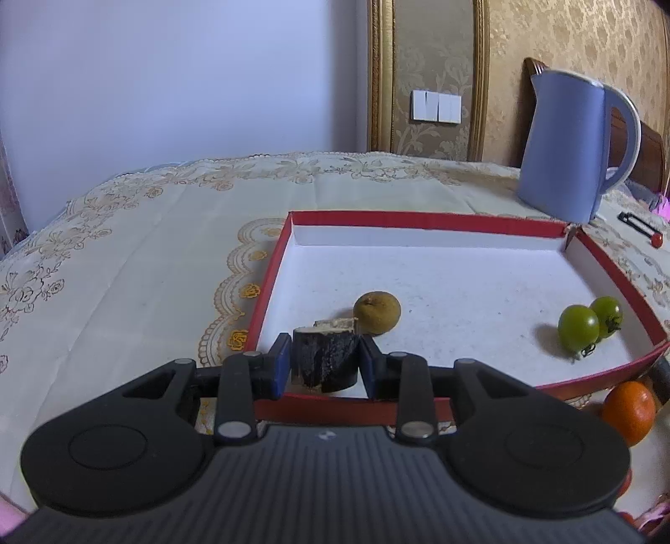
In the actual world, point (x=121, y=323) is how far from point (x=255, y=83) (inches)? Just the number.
29.9
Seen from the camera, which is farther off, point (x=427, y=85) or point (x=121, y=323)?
point (x=427, y=85)
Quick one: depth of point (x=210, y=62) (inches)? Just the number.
26.5
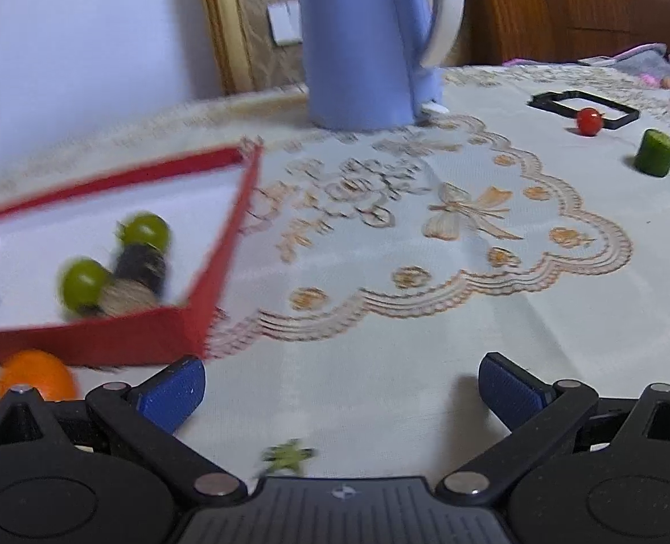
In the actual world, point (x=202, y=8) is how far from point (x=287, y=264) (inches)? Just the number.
33.7
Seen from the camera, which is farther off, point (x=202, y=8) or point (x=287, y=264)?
point (x=202, y=8)
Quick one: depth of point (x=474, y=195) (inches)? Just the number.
10.5
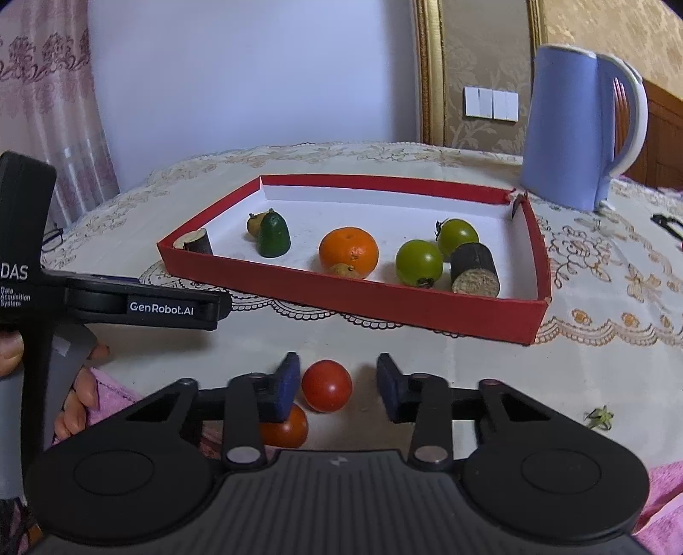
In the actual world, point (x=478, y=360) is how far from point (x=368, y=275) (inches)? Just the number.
4.3
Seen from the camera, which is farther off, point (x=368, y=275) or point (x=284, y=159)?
point (x=284, y=159)
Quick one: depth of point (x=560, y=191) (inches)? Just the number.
13.4
